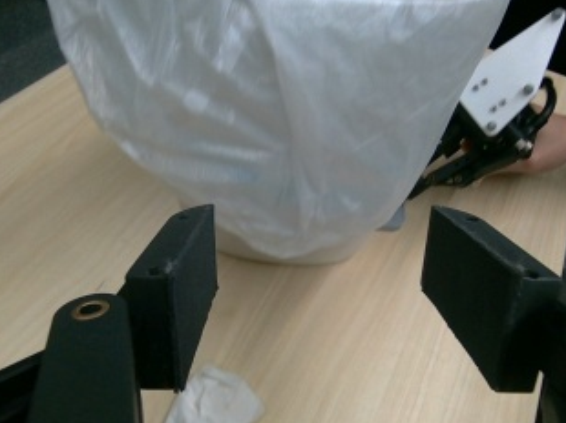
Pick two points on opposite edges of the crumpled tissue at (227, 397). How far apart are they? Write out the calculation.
True size: about 6.1 cm
Endpoints: (176, 397), (260, 397)
Apparent size = 260 - 176 = 84 px
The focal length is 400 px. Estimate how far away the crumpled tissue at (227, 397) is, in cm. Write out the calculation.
Depth = focal length * true size / apparent size = 400 * 6.1 / 84 = 29.0 cm
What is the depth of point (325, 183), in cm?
19.7
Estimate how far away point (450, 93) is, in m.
0.186
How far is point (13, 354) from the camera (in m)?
0.294
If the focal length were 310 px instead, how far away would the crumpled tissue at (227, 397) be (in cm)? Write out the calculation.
Depth = focal length * true size / apparent size = 310 * 6.1 / 84 = 22.5 cm
